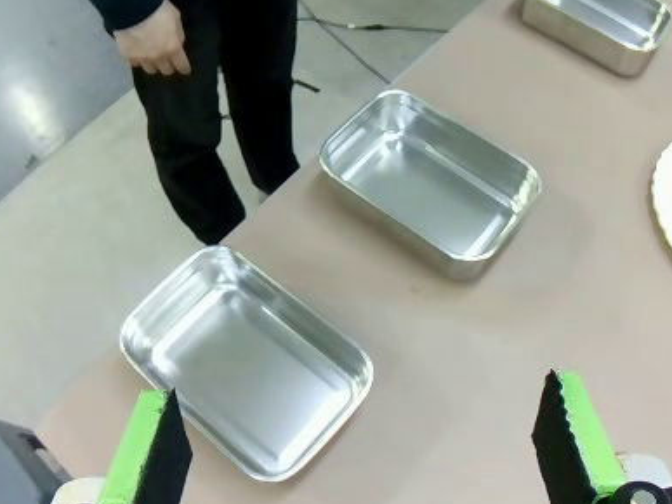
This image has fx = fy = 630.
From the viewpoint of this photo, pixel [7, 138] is 6.0 feet away.
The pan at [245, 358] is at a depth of 1.7 feet.
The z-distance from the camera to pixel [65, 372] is 4.8 feet.
